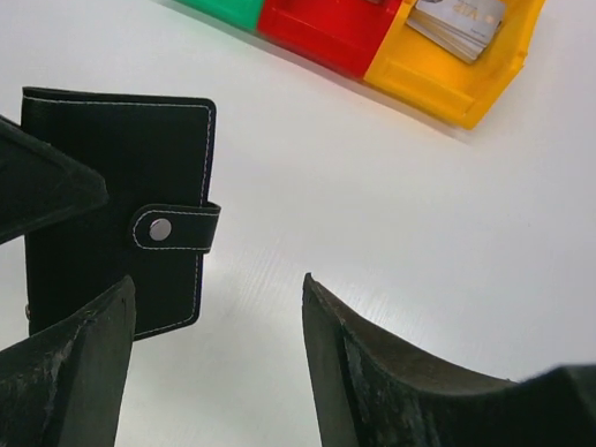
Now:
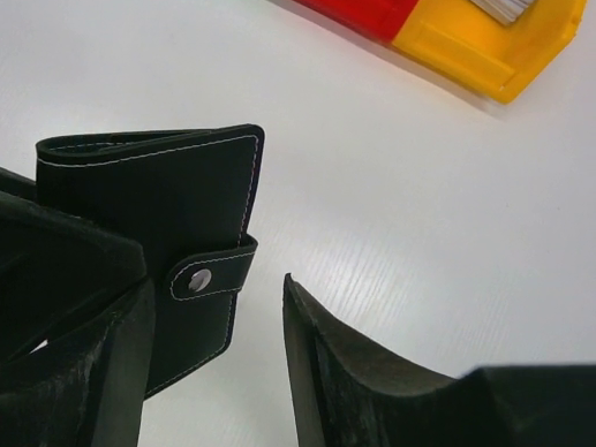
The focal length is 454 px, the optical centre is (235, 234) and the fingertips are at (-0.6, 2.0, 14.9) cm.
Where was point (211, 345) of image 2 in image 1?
[178, 311]
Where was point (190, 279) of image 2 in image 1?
[151, 226]
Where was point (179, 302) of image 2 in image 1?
[142, 250]
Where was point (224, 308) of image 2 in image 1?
[190, 269]
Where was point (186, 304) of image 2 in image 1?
[149, 255]
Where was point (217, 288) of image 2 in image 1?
[181, 244]
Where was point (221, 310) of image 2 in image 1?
[187, 272]
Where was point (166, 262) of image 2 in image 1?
[129, 208]
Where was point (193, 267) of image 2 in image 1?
[153, 214]
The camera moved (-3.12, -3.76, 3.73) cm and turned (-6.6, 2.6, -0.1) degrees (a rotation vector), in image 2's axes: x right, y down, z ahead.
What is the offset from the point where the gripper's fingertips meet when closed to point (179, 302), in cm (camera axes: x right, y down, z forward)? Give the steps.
In image 1: (142, 250)
Lens distortion: small
Without the rotation = (142, 250) rotated by (6.6, -2.6, 0.1) degrees = (120, 197)
Shift in y = 197 - 302 = -105 px
Pixels from centre = 197 - 234 = -37 px
Depth = (focal length × move down - pixels from centre × move ahead) / shift = (454 × (-3.76) - (-37) × 3.73) / (-105) = (-1707.04 - (-138.01)) / (-105) = -1569.03 / (-105) = 14.9 cm
Right of the camera = (x - centre x) × depth / focal length = (179 - 235) × 14.9 / 454 = -1.8 cm
Down from the camera = (y - centre y) × depth / focal length = (302 - 234) × 14.9 / 454 = 2.2 cm
From the fingertips = (right, down, depth) - fingertips = (-1.8, 2.2, 14.9) - (-0.6, 2.0, 14.9) = (-1.2, 0.2, 0.0) cm
If I closed now, would that point be between the fingertips? yes
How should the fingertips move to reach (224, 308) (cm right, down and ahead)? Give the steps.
In image 1: (190, 269)
Lens distortion: small
Without the rotation = (190, 269) rotated by (6.6, -2.6, 0.1) degrees = (169, 217)
Shift in y = 217 - 308 = -91 px
Pixels from centre = 217 - 234 = -17 px
Depth = (focal length × move down - pixels from centre × move ahead) / shift = (454 × (-3.76) - (-17) × 3.73) / (-91) = (-1707.04 - (-63.41)) / (-91) = -1643.63 / (-91) = 18.1 cm
Right of the camera = (x - centre x) × depth / focal length = (224 - 235) × 18.1 / 454 = -0.4 cm
Down from the camera = (y - centre y) × depth / focal length = (308 - 234) × 18.1 / 454 = 3.0 cm
From the fingertips = (right, down, depth) - fingertips = (-0.4, 3.0, 18.1) - (-0.6, 2.0, 14.9) = (0.2, 1.0, 3.2) cm
If I closed now, would that point be between the fingertips? no
